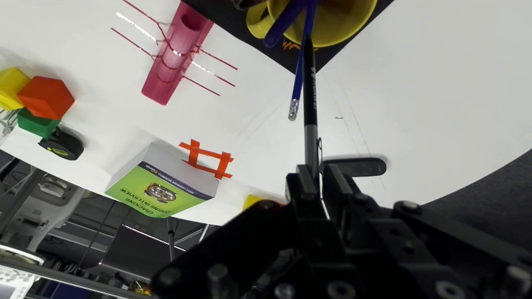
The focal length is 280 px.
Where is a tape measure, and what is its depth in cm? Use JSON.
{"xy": [62, 143], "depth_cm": 59.8}
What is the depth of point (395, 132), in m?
0.444
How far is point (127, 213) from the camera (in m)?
2.788
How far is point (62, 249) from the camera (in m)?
3.473
